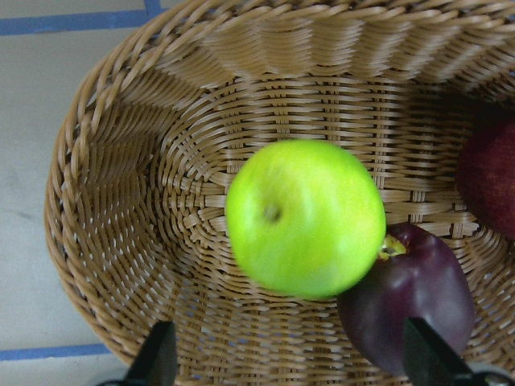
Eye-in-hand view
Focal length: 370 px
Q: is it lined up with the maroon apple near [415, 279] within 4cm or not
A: no
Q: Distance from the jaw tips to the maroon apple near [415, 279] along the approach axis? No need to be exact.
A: The maroon apple near [415, 279]: 0.04m.
